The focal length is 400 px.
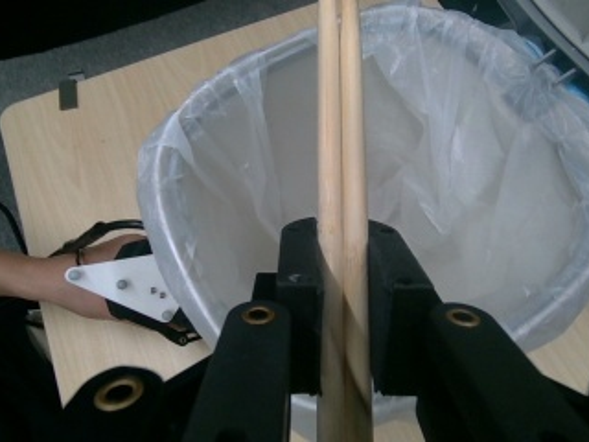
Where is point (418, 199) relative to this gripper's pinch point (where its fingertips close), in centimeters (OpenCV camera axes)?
(9.2, -2.4, 21.3)

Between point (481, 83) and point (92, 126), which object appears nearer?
point (481, 83)

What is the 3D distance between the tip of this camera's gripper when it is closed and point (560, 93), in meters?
0.166

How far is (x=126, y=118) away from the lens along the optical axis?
48.6 centimetres

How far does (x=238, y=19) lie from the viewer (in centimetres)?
134.4

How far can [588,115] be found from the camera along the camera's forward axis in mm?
193

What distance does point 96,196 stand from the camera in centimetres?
44.7

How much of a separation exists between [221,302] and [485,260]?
0.182 meters

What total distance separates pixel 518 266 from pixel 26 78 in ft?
5.047

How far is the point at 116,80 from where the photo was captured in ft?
1.669

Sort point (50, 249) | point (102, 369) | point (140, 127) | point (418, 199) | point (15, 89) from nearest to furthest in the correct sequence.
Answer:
point (418, 199) < point (102, 369) < point (50, 249) < point (140, 127) < point (15, 89)

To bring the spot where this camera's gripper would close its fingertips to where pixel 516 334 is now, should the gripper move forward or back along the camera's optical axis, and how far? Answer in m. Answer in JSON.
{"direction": "forward", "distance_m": 0.048}

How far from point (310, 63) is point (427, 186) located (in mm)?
134

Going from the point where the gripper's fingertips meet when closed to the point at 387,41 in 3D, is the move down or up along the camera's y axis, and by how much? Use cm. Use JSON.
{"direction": "up", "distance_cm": 11.0}

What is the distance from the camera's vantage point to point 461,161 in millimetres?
260

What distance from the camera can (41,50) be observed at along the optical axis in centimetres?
114.6

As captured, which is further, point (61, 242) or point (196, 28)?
point (196, 28)

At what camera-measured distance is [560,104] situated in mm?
198

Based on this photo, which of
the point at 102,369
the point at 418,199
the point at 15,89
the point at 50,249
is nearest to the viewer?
the point at 418,199

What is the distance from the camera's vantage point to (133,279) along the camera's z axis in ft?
0.850

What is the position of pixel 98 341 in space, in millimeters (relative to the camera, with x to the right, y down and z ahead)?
(-191, 118, 390)

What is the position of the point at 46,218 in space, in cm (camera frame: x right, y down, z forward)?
(-27.2, -0.3, 43.8)

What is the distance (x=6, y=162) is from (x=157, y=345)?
44.78 inches

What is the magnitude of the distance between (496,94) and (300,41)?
4.41 inches

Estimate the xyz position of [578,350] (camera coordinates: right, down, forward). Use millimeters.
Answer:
(279, 127, 388)

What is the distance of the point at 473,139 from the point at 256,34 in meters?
0.388
